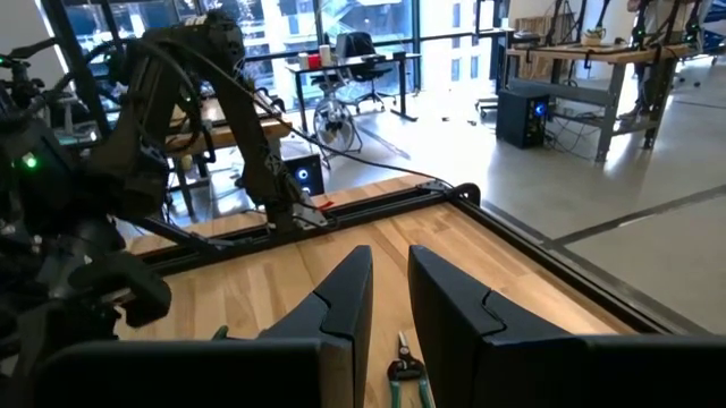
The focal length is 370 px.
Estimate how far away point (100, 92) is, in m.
1.475
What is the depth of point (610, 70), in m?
3.083
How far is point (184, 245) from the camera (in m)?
0.651
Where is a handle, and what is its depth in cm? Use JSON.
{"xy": [394, 383], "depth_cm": 42.4}
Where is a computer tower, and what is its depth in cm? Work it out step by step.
Position in the image: (523, 103)
Opposite edges: (520, 147), (524, 90)
Span in the image = √((524 − 520)² + (147 − 90)²) = 57 px
Real span ≈ 51.9 cm
Depth = focal length × real span / span in the image = 370 × 51.9 / 57 = 336.9 cm
